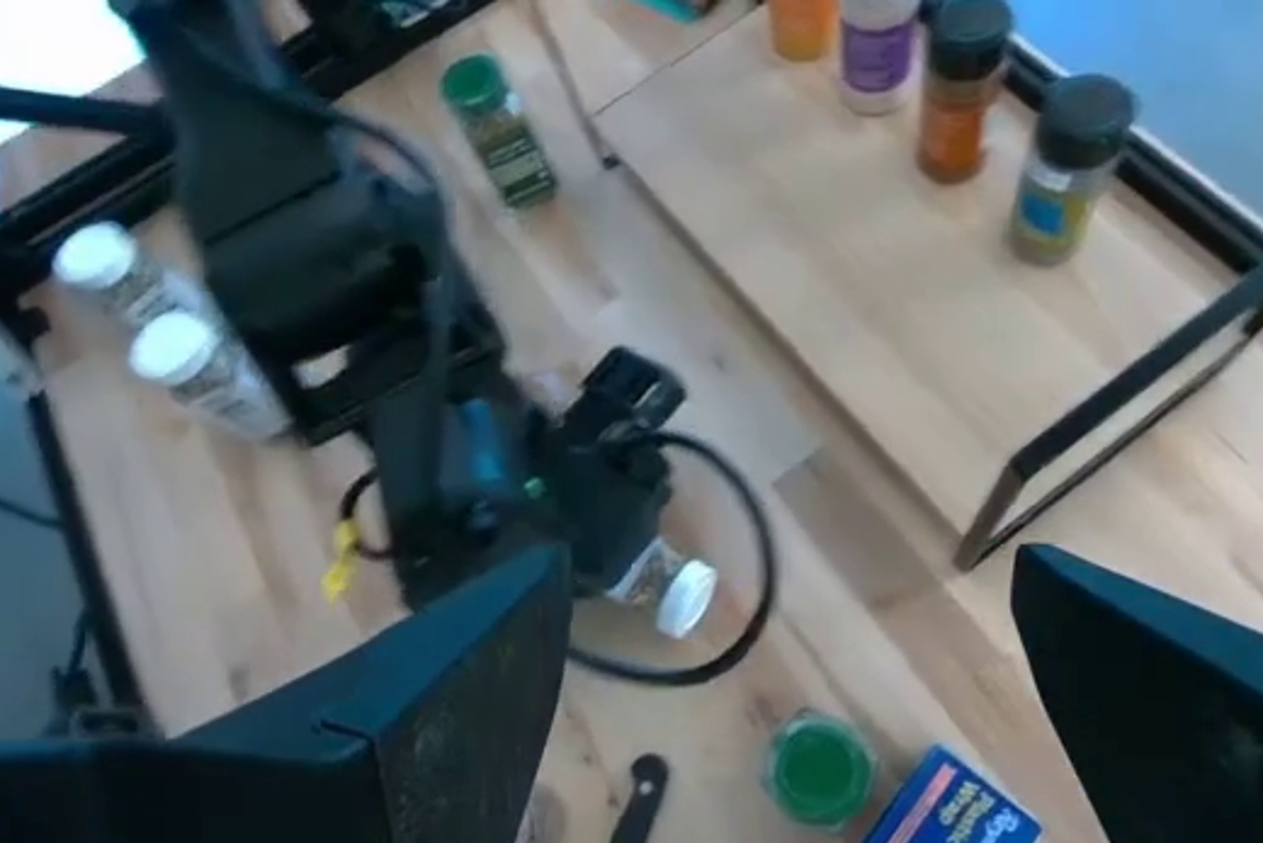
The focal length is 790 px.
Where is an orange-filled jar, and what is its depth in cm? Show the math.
Position in the image: (982, 44)
Opposite edges: (923, 85), (998, 95)
Apparent size = sqrt((998 - 923)^2 + (95 - 85)^2) = 76 px
Real size: about 4.1 cm
Distance from the camera = focal length * real size / apparent size = 790 * 4.1 / 76 = 42.6 cm
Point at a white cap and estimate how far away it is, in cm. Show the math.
Position in the image: (691, 591)
Opposite edges: (671, 634), (702, 563)
Apparent size = sqrt((702 - 671)^2 + (634 - 563)^2) = 77 px
Real size: about 4.3 cm
Distance from the camera = focal length * real size / apparent size = 790 * 4.3 / 77 = 44.1 cm
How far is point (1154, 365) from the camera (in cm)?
29.2
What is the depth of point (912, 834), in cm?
35.7
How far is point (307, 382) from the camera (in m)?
0.30
